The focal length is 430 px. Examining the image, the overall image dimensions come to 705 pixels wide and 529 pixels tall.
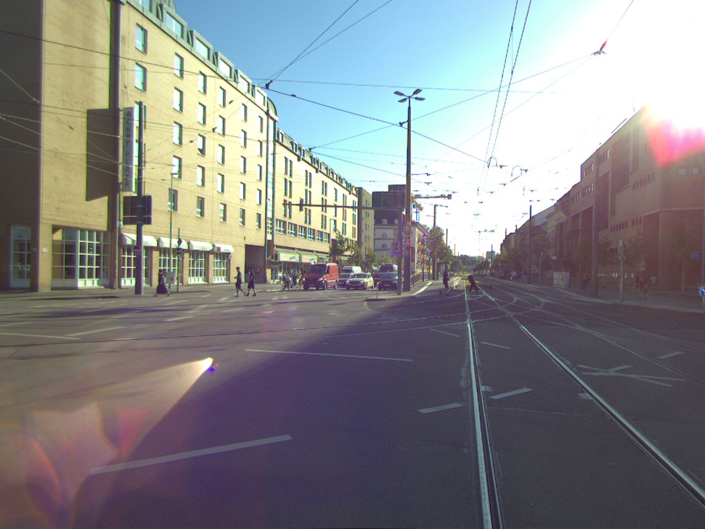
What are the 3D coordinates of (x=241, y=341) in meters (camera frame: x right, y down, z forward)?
(-2.25, 1.50, 8.86)

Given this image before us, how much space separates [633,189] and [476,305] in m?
47.3

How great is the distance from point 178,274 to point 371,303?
82.7 feet

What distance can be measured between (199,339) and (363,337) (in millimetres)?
3404

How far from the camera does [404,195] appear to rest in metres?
32.7

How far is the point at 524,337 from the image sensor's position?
9746 millimetres

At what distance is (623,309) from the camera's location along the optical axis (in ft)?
56.8

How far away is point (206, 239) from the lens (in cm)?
4180

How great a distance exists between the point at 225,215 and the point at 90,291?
20099 millimetres

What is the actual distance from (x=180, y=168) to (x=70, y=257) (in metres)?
10.9

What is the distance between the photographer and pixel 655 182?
46875 mm

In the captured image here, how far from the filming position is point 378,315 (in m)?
13.7

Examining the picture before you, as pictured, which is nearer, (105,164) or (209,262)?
(105,164)

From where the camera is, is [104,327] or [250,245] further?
[250,245]

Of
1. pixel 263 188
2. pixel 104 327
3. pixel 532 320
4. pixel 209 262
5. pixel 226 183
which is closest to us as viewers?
pixel 104 327

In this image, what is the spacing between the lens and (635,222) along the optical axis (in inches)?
2061

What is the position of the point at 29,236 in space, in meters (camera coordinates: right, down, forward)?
(-18.82, -1.57, 25.77)

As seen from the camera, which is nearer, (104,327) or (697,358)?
(697,358)

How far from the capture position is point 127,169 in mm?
30939

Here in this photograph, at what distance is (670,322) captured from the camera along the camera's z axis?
12.7 meters

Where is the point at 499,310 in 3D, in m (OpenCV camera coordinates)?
(5.39, 1.62, 15.71)

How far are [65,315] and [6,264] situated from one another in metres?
18.9

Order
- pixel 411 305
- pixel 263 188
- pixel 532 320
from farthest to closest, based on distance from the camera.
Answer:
pixel 263 188 → pixel 411 305 → pixel 532 320
